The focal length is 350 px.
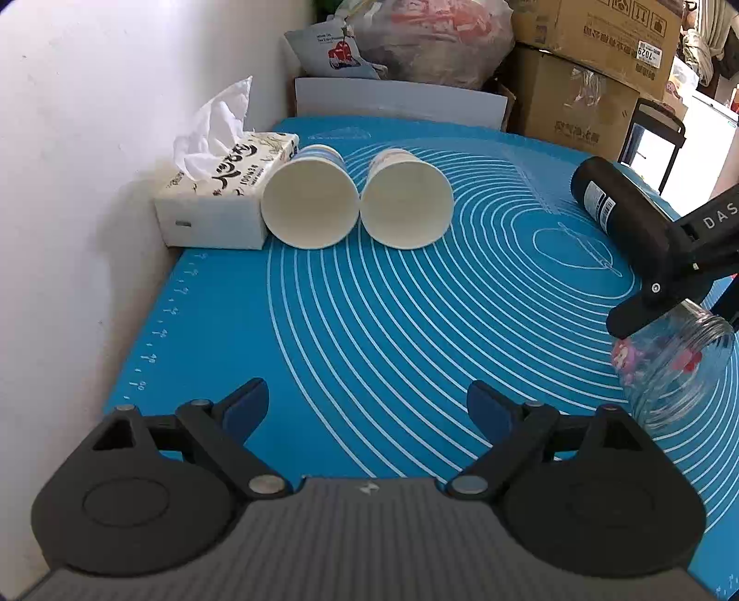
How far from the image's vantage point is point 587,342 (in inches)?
7.84

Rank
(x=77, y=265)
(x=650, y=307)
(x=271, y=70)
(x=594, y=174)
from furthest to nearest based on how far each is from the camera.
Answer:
1. (x=271, y=70)
2. (x=594, y=174)
3. (x=77, y=265)
4. (x=650, y=307)

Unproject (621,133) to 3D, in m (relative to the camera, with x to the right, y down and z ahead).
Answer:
(0.518, -0.346, 0.503)

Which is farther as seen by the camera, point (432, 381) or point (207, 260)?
point (207, 260)

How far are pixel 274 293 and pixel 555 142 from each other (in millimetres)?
629

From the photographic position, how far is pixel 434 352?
19.1cm

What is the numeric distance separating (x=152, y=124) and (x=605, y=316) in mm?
370

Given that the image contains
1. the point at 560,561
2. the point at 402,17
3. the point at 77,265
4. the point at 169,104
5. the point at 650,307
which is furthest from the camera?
the point at 402,17

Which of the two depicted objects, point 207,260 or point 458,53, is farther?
point 458,53

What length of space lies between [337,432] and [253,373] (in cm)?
5.6

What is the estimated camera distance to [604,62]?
36.0cm

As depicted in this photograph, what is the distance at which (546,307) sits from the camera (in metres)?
0.22

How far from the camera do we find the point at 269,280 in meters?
0.22

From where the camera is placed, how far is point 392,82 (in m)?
0.47

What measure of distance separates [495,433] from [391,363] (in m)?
0.08

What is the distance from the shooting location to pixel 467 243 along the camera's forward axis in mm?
266

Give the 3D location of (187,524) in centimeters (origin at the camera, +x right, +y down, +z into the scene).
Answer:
(-3.2, 3.9, 4.4)

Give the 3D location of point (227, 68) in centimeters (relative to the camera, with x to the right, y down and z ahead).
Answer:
(-15.3, -25.0, 28.3)

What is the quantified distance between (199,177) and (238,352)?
130 millimetres

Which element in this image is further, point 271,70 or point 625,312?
point 271,70

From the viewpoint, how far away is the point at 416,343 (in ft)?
0.64

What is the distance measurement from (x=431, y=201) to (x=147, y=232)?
0.21 m

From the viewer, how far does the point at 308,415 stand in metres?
0.16
